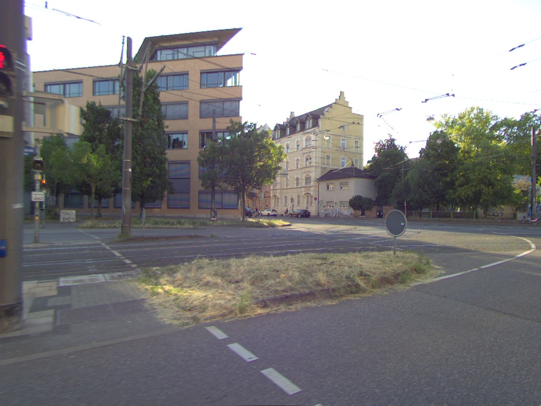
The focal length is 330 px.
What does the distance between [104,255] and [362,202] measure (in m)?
46.0

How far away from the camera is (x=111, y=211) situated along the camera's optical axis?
4277 cm

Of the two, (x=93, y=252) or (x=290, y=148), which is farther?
(x=290, y=148)

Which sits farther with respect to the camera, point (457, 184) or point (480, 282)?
point (457, 184)

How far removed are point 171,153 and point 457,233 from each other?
1317 inches

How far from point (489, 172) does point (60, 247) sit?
40874 mm

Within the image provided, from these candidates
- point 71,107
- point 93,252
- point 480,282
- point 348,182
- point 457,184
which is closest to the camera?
point 71,107

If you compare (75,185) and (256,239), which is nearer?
(256,239)

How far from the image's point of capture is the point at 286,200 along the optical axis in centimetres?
6892

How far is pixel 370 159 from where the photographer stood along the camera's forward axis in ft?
175

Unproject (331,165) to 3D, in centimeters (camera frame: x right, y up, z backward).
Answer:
(1160, 670, -6293)

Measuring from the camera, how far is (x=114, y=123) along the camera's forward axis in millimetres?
35813

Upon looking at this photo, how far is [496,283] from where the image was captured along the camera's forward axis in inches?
246

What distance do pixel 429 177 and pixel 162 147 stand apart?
32075 mm

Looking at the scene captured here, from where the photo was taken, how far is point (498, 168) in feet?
134

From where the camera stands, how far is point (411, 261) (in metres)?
7.57

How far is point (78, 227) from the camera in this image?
22.7 m

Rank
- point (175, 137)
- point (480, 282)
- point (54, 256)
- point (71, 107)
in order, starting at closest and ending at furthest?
point (71, 107) < point (480, 282) < point (54, 256) < point (175, 137)

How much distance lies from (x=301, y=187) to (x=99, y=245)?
53.9 m

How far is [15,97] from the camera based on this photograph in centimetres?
398

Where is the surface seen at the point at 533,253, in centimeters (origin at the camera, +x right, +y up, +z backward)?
(786, -144, -986)

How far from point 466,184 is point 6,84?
4310cm

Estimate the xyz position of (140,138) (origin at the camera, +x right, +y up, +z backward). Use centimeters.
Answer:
(-1288, 610, -3316)
